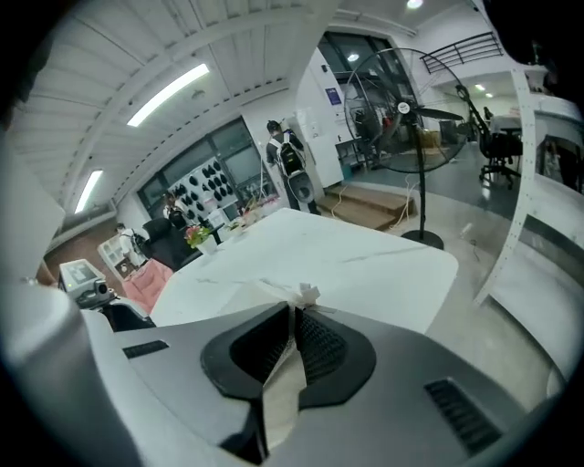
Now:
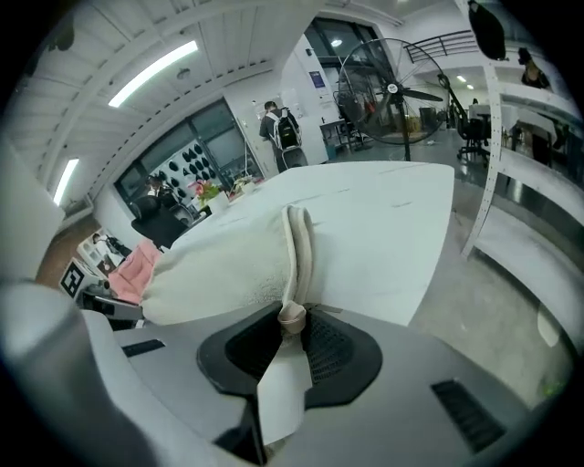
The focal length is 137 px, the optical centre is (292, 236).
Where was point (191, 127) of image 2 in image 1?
[211, 144]
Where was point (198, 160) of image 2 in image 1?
[217, 176]
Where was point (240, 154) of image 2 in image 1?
[256, 172]
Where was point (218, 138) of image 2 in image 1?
[236, 155]
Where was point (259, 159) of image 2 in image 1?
[273, 178]
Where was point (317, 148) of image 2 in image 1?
[331, 168]
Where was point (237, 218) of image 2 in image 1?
[210, 278]
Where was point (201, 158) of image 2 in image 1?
[219, 174]
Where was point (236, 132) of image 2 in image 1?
[253, 150]
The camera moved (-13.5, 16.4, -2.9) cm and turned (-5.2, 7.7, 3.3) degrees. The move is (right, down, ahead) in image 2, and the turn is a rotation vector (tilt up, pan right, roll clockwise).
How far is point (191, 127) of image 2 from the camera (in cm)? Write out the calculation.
In image 1: (211, 144)
Lens distortion: too large to triangulate
Estimated depth ≈ 219.0 cm
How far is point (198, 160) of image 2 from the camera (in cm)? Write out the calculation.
In image 1: (217, 176)
Lens distortion: too large to triangulate
Estimated depth ≈ 258.0 cm
